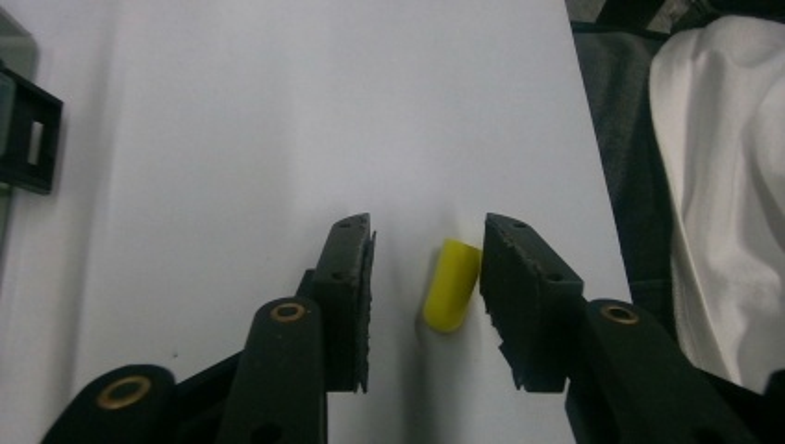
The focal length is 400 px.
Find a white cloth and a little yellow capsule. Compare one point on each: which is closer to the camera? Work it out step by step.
White cloth: pixel (722, 185), depth: about 19.2 cm
Little yellow capsule: pixel (448, 282), depth: about 11.4 cm
Comparison: 11.4 < 19.2
Closer: little yellow capsule
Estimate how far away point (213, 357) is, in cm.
10.7
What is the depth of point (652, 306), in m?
0.210
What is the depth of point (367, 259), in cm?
9.1
